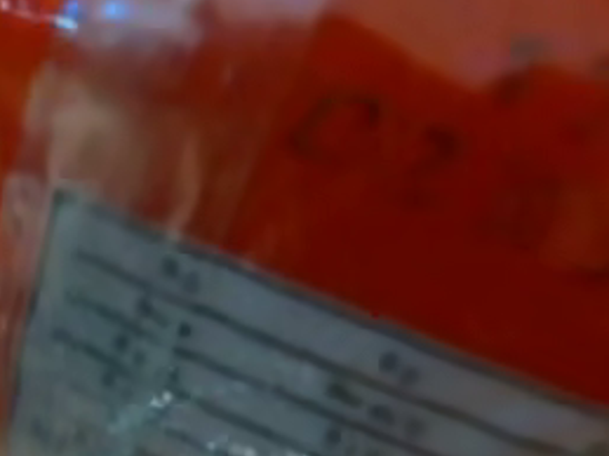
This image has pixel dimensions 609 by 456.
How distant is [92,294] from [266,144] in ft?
0.072

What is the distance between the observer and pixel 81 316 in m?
0.072

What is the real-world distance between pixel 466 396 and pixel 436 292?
0.033 ft

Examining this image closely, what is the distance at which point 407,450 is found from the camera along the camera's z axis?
7.1cm

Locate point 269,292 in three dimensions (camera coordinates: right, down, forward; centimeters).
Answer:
(-0.3, 0.6, 6.9)

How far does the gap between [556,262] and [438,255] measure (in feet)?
0.033

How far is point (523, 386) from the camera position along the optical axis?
7.1 centimetres

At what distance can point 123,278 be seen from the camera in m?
0.070

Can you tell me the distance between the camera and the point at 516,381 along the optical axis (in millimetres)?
70

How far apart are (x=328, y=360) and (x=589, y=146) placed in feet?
0.095

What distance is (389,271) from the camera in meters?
0.068

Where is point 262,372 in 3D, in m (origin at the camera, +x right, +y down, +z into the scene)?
(-0.004, 0.013, 0.070)

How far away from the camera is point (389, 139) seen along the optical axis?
0.066 m

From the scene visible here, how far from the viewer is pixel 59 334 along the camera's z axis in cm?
7.2

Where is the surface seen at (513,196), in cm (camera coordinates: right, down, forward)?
(1.7, -0.3, 6.7)

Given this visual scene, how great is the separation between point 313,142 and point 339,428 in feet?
0.086

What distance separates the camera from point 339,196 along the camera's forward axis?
2.63 inches
